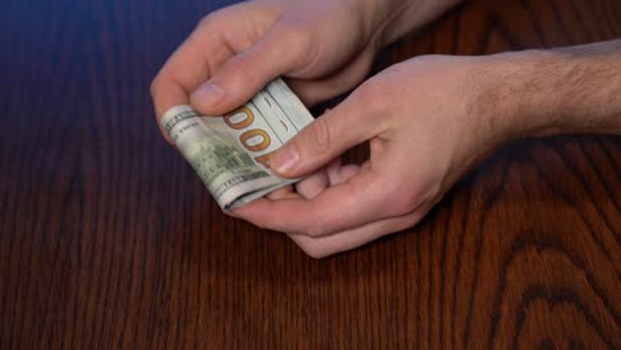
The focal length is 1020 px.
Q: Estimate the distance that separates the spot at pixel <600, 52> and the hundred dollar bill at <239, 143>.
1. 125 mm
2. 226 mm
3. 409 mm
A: 2. 226 mm
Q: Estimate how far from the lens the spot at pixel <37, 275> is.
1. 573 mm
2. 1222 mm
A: 1. 573 mm
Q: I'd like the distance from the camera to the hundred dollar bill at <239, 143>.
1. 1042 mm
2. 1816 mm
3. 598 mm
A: 3. 598 mm
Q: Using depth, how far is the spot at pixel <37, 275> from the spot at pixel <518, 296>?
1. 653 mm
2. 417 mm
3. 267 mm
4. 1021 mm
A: 3. 267 mm
